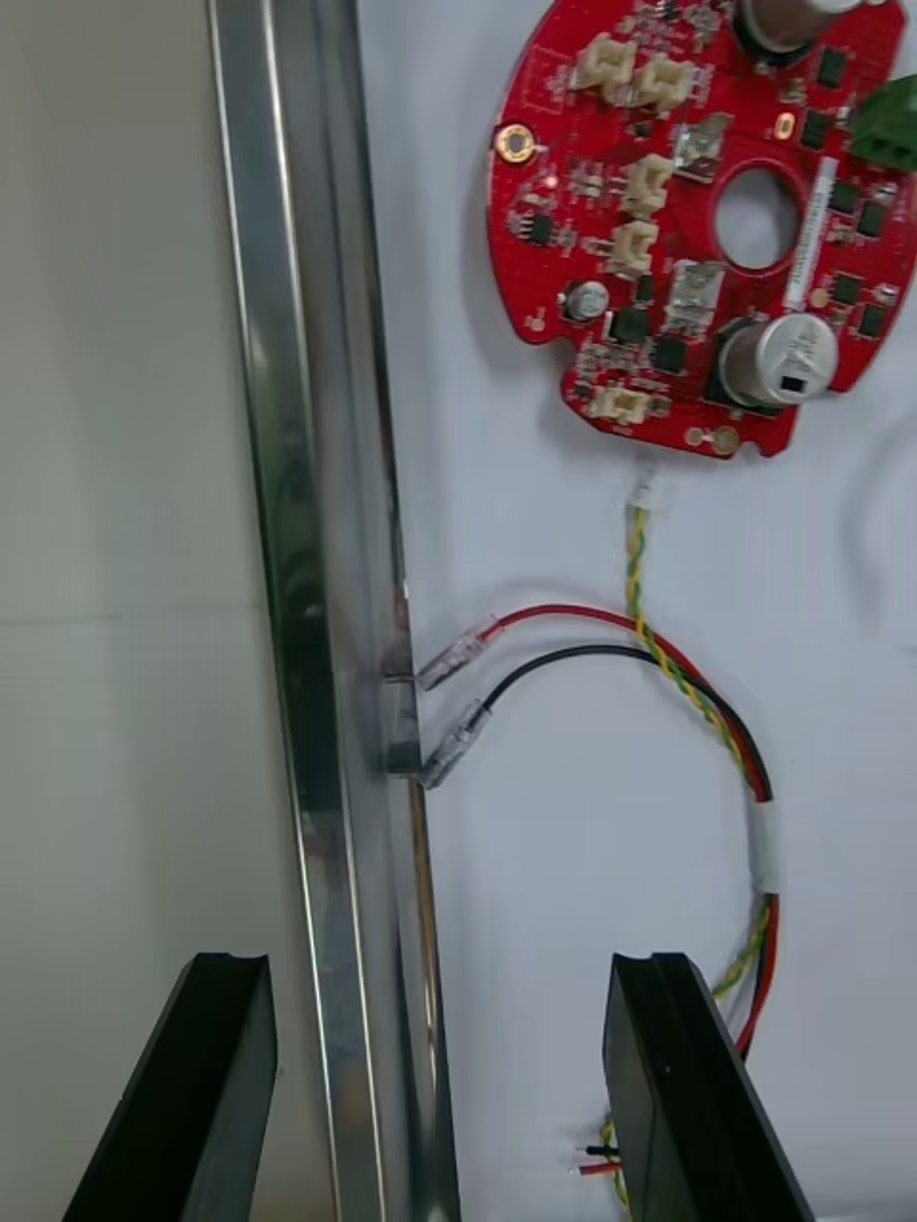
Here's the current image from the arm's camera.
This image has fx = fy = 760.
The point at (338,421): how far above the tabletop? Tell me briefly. Its height is 1.9 centimeters.
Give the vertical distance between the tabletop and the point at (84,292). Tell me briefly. It's 0.0 centimeters up.
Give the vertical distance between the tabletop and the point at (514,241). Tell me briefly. It's 1.5 centimeters up.
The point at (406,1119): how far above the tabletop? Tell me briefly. It's 1.5 centimeters up.
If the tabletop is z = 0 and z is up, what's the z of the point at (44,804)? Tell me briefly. It's 0.0 centimeters up.
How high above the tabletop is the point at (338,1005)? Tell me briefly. Its height is 3.0 centimeters.
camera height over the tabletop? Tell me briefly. It's 16.3 centimeters up.
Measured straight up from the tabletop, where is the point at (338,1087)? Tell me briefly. Its height is 3.0 centimeters.
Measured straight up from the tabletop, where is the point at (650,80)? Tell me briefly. It's 1.5 centimeters up.
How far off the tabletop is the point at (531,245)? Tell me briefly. Its height is 1.5 centimeters.
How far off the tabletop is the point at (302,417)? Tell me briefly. Its height is 2.9 centimeters.
